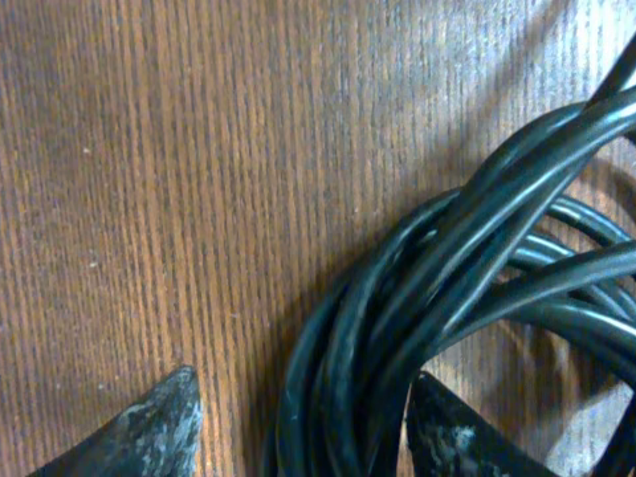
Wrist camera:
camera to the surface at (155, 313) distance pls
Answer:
9.7 centimetres.
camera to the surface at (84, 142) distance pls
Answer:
9.3 centimetres.
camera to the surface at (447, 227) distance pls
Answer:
8.8 centimetres.
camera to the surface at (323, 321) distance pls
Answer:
9.8 centimetres.
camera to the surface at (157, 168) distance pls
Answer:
9.5 centimetres.
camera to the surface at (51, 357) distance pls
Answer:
9.6 centimetres.
